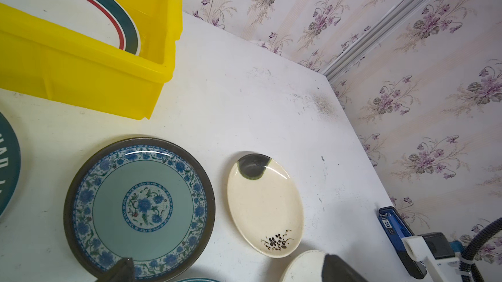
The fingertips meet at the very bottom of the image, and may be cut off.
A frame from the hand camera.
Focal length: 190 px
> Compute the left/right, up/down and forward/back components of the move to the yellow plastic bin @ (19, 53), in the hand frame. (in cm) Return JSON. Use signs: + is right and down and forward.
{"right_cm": -17.5, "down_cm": -8.7, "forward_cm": 12.3}
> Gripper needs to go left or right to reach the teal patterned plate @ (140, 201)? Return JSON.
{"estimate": "left"}
